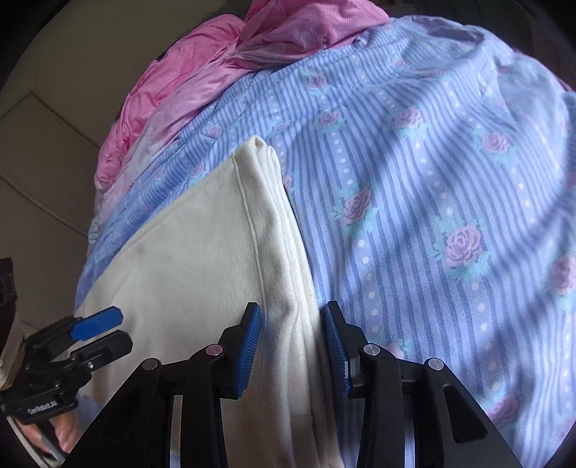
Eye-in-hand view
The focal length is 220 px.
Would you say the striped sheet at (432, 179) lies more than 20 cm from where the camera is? No
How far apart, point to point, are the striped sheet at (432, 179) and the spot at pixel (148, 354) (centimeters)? Around 26.6 cm, point to point.
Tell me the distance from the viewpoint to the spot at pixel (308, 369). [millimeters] It's 92 mm away.
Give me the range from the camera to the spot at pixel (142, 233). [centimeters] Around 22.4 cm.
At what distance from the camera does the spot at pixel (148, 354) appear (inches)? That's 6.5 in.
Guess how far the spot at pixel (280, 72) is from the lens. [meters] Roughly 0.236 m.
